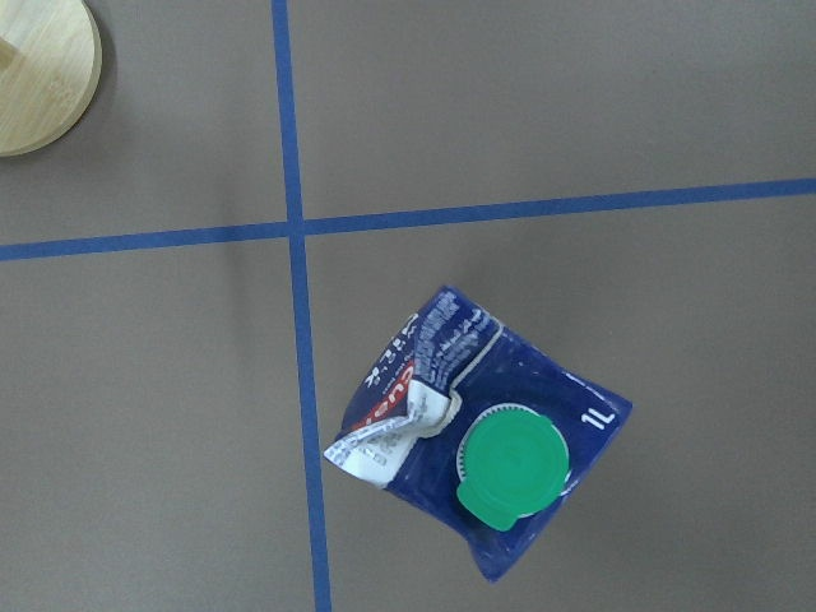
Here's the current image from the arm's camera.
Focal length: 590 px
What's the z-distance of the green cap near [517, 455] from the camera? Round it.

18 cm

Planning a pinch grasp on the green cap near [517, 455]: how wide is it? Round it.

4 cm

